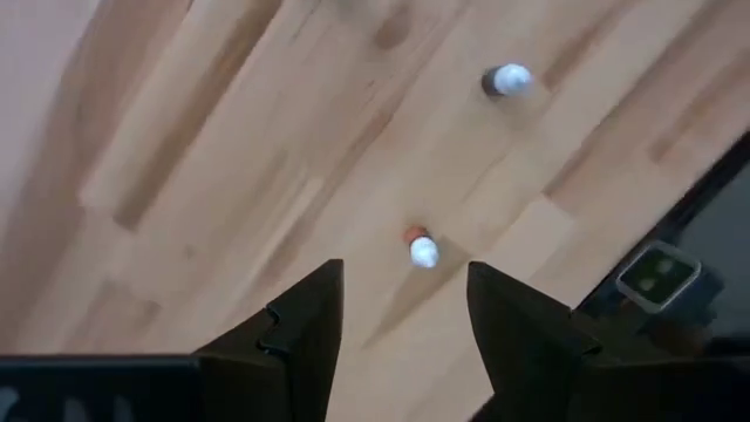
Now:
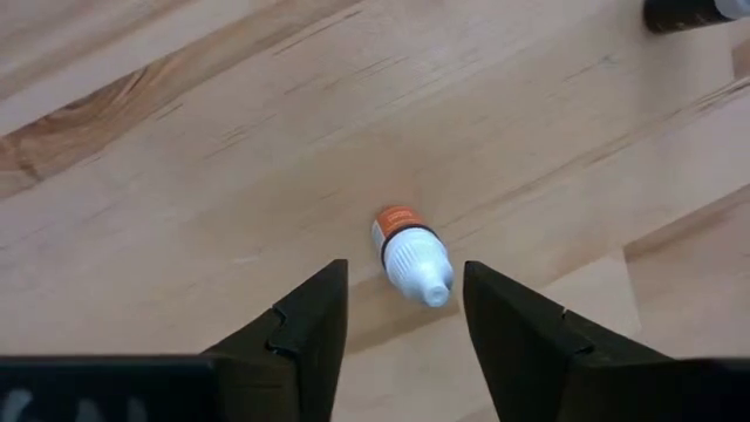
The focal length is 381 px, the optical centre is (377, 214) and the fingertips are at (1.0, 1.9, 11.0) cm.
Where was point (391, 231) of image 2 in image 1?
[411, 239]
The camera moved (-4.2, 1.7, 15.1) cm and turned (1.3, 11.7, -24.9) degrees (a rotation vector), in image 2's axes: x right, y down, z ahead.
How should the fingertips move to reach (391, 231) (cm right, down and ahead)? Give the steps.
Match in image 1: (411, 239)
Lens distortion: small
Corrected for the turn = (411, 239) rotated by (-1.3, -11.7, 24.9) degrees = (320, 243)
Disparity in x = 320 − 391 = -71 px
Pixels from centre = 320 − 377 = -57 px
Depth = (focal length × move right − pixels from centre × move ahead) ÷ disparity = (381 × (-4.2) − (-57) × 15.1) ÷ (-71) = (-1600.2 − (-860.7)) ÷ (-71) = -739.5 ÷ (-71) = 10.4 cm
Right of the camera = (x − centre x) × depth ÷ focal length = (391 − 377) × 10.4 ÷ 381 = 0.4 cm
Down from the camera = (y − centre y) × depth ÷ focal length = (231 − 214) × 10.4 ÷ 381 = 0.5 cm
Offset = (right, down, depth) − fingertips = (0.4, 0.5, 10.4) − (1.0, 1.9, 11.0) = (-0.6, -1.4, -0.6) cm
Would closing now pinch that exact spot? maybe
